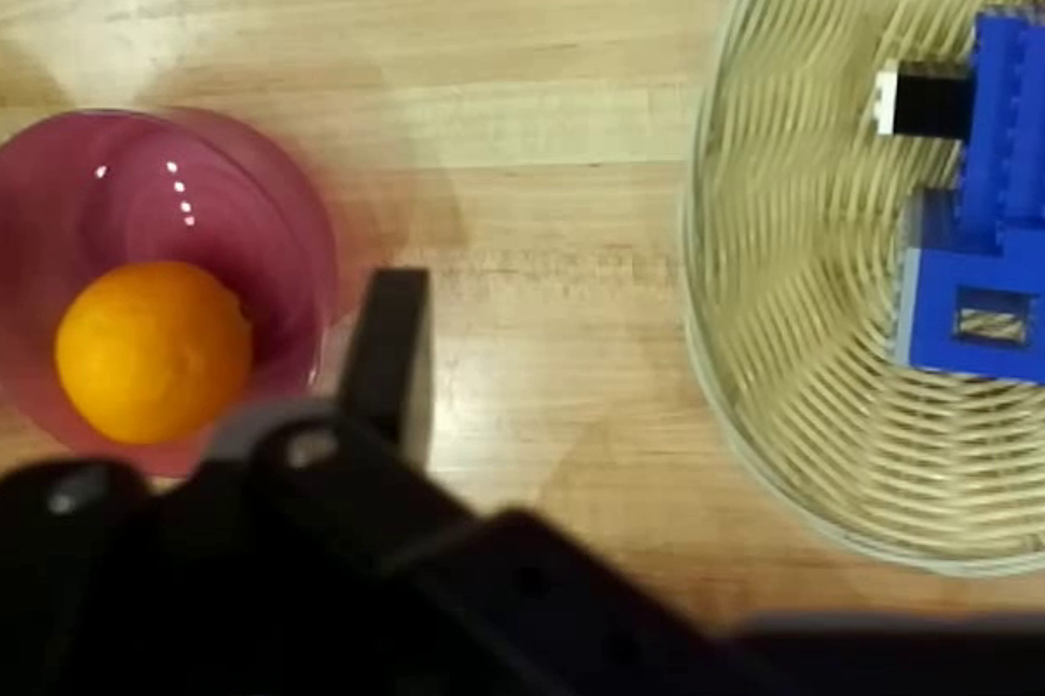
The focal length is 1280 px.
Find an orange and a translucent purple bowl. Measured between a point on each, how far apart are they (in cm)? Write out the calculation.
Orange: pixel (152, 355), depth ≈ 36.3 cm
Translucent purple bowl: pixel (183, 187), depth ≈ 41.4 cm
Offset across the image ≈ 4.8 cm
Depth offset = 41.4 - 36.3 = 5.1 cm
Total distance = √(offset across the image² + depth offset²) = √(4.8² + 5.1²) = 7.0 cm
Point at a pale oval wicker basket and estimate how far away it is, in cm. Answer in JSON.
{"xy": [819, 127], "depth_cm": 34.3}
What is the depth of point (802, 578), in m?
0.413
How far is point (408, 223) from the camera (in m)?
0.404
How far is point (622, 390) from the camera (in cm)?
40.6
